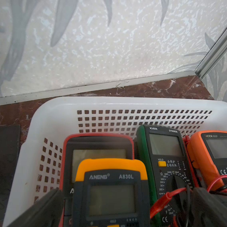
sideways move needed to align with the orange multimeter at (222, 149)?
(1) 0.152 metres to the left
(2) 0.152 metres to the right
2
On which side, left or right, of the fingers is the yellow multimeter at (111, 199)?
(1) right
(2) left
2
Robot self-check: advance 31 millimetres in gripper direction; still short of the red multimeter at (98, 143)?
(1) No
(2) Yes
2
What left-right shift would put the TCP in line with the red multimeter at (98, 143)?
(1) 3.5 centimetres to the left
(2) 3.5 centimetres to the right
1
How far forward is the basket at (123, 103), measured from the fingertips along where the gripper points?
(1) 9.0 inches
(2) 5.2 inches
2
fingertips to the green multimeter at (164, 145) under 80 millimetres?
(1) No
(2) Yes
1
